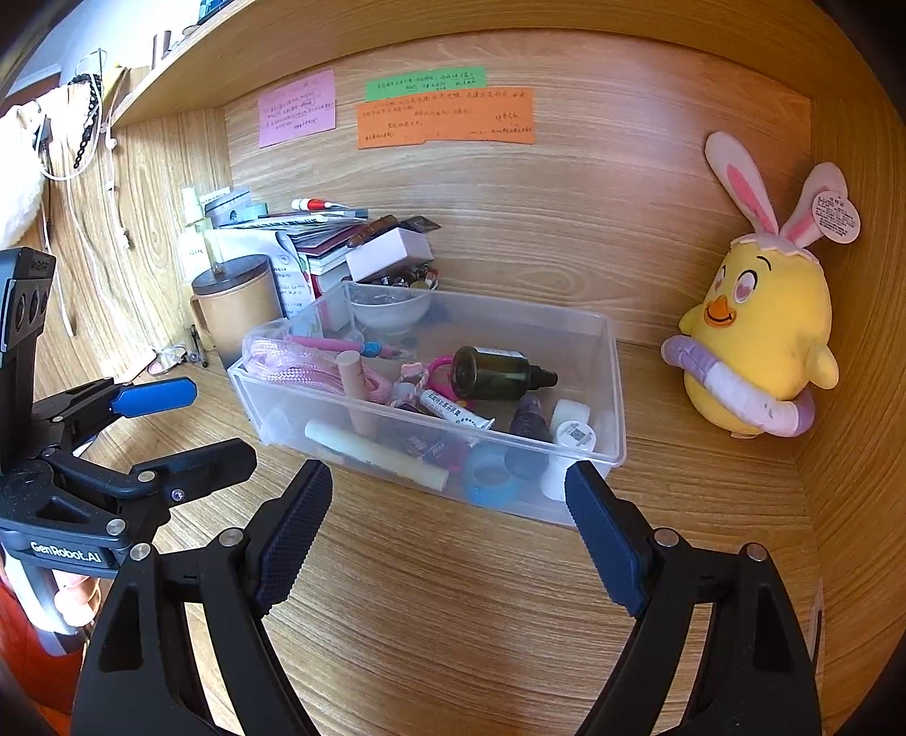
The distance between the lens and the white roll at [575, 433] is 7.7 inches.
A grasp on the dark green bottle at [493, 374] requires a jaw opening of about 1.6 inches.
The range from the camera to the dark green bottle at [493, 374] is 10.1 inches.
The straight-line distance between the purple bottle at [530, 419] and the white roll at [575, 433] is 1.4 inches.
In this photo, of the cream tube at [374, 453] and the lidded brown mug at [238, 306], the one closer to the camera is the cream tube.
